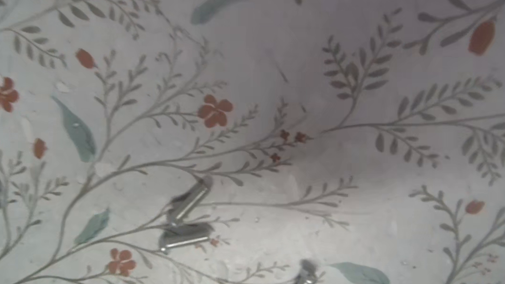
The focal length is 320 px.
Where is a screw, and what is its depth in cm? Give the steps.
Position in the image: (190, 199)
Edge pixels: (169, 223), (209, 176)
Size in the image = √((209 − 169)² + (223 − 176)²) = 62 px
Actual size ≈ 2.7 cm
Distance = focal length × actual size ÷ size in the image = 320 × 2.7 ÷ 62 = 13.9 cm
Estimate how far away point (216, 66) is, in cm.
13.5
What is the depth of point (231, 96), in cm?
13.6
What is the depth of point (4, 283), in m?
0.183
